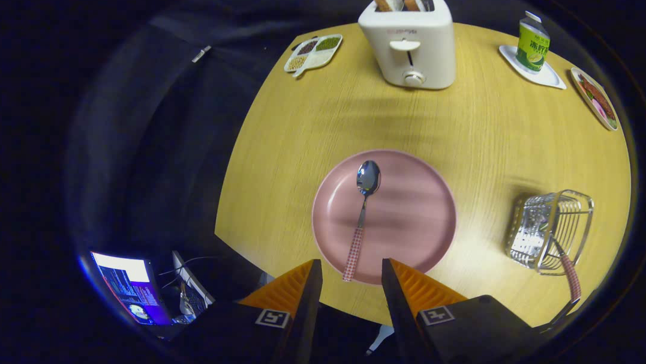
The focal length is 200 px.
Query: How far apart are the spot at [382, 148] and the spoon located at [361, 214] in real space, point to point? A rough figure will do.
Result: Taking depth into account, the spot at [382, 148] and the spoon located at [361, 214] are 123 mm apart.
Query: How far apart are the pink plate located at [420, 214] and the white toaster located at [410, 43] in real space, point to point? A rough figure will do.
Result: Taking depth into account, the pink plate located at [420, 214] and the white toaster located at [410, 43] are 267 mm apart.
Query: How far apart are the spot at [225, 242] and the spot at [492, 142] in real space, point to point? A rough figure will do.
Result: Taking depth into account, the spot at [225, 242] and the spot at [492, 142] are 636 mm apart.
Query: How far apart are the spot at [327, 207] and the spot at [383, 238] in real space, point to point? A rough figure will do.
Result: Taking depth into account, the spot at [327, 207] and the spot at [383, 238] are 106 mm apart.
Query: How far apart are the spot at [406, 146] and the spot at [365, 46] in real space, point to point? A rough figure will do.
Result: Taking depth into account, the spot at [406, 146] and the spot at [365, 46] are 346 mm apart.
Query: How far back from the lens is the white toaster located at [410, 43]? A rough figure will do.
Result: Relative to the camera, the white toaster located at [410, 43] sits at a depth of 170 mm.
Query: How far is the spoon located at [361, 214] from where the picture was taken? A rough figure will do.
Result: Relative to the camera, the spoon located at [361, 214] sits at a depth of 283 mm.
